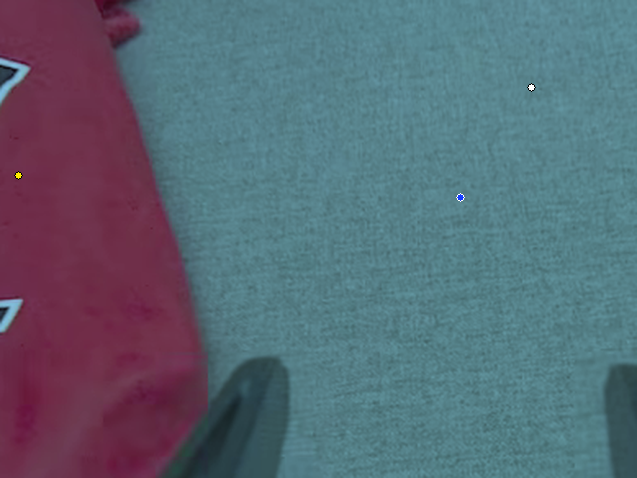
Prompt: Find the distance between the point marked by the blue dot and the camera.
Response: Somewhere near 23.2cm.

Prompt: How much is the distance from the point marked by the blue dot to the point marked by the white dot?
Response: ~5.2cm

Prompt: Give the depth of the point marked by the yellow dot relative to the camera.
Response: I'd estimate 23.5cm.

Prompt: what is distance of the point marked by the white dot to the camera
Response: It's 25.7cm away.

